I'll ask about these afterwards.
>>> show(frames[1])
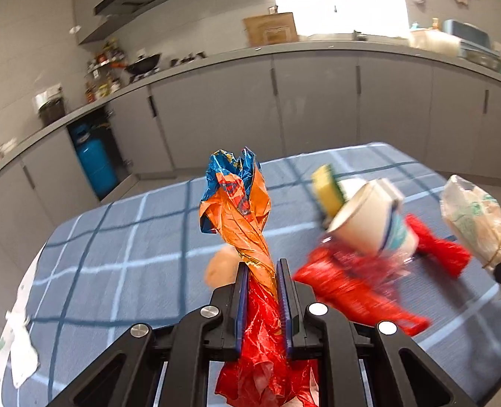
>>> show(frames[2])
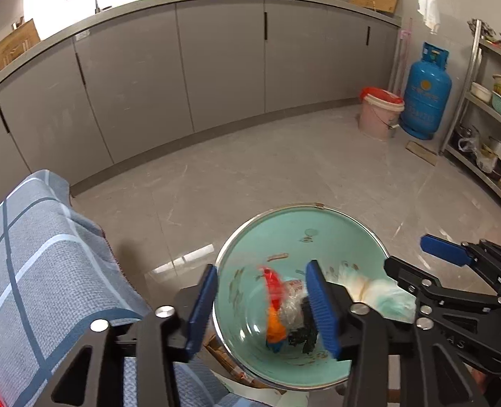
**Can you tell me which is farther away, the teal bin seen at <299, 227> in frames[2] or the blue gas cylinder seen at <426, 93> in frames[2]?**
The farther one is the blue gas cylinder.

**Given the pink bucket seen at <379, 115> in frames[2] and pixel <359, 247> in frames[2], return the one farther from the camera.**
The more distant is the pink bucket seen at <379, 115> in frames[2].

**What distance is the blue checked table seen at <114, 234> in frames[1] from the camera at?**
The depth is 15.0 inches.

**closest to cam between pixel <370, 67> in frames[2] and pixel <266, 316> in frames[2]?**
pixel <266, 316> in frames[2]

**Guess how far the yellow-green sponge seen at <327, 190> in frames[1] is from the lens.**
Close to 10.4 inches.

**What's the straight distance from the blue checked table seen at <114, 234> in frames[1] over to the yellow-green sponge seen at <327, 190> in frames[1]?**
Roughly 14.9 inches.

